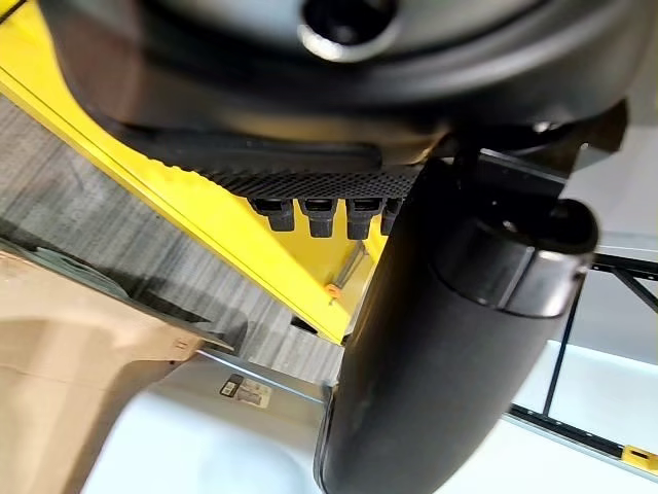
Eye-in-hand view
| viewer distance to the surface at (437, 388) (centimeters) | 7.1 |
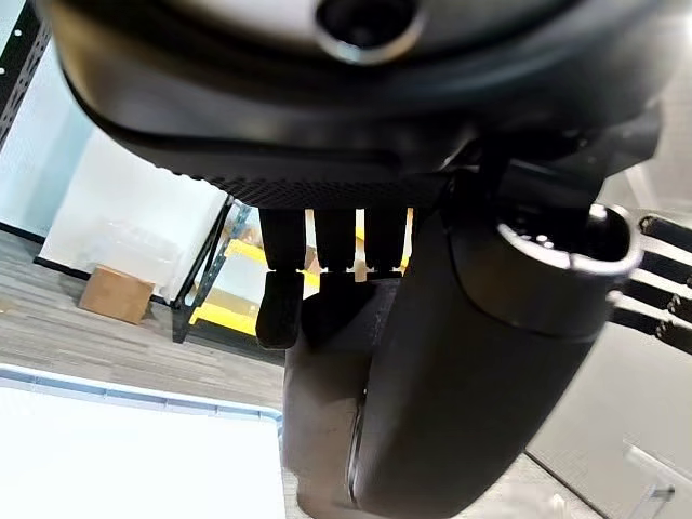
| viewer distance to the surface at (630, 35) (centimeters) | 3.8 |
